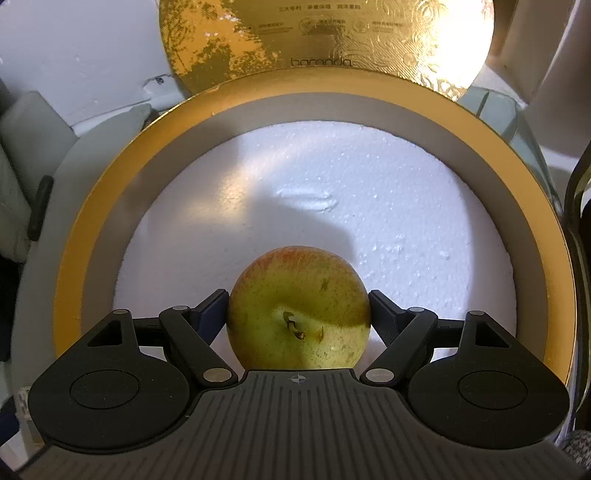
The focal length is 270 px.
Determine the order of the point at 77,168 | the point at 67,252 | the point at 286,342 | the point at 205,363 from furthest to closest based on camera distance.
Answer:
the point at 77,168, the point at 67,252, the point at 286,342, the point at 205,363

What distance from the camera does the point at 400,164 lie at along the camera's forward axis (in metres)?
0.222

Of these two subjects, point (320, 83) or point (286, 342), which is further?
point (320, 83)

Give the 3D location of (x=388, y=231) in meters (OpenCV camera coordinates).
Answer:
(0.065, -0.001, 0.202)

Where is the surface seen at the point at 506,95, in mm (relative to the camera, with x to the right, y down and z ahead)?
(314, -212, 295)

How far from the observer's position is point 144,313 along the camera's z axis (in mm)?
199

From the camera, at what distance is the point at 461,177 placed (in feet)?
0.680

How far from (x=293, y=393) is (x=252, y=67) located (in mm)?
275

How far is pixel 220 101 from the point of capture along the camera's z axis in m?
0.215

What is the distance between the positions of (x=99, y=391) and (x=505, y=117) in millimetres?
481

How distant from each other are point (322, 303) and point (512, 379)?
76 mm

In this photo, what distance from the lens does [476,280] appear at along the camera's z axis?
0.579 feet

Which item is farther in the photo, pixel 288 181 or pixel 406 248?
pixel 288 181

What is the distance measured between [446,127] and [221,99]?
19.1 centimetres

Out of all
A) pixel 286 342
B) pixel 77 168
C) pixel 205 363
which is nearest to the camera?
pixel 205 363

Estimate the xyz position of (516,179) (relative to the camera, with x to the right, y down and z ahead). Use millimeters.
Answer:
(153, -38, 149)

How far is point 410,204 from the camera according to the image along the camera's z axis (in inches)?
8.17

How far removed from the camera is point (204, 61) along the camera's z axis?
0.236m

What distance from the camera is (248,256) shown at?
208 mm

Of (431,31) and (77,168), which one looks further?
(77,168)

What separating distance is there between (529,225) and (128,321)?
0.234 m

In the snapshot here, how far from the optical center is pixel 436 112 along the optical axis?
0.185 meters

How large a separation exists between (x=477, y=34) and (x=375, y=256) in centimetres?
24.5
